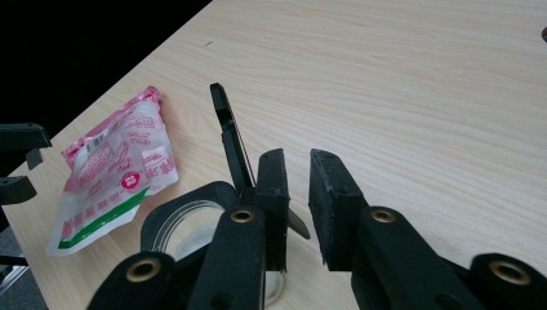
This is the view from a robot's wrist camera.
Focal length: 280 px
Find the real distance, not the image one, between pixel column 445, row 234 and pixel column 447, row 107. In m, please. approx 0.129 metres
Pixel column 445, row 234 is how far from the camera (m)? 0.212 metres from the camera.
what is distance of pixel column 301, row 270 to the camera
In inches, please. Depth: 8.9 inches.
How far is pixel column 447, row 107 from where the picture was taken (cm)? Looks like 27.3 centimetres.
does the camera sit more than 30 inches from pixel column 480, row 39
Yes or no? No
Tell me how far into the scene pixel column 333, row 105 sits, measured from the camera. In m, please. Roughly 0.316 metres from the viewpoint.
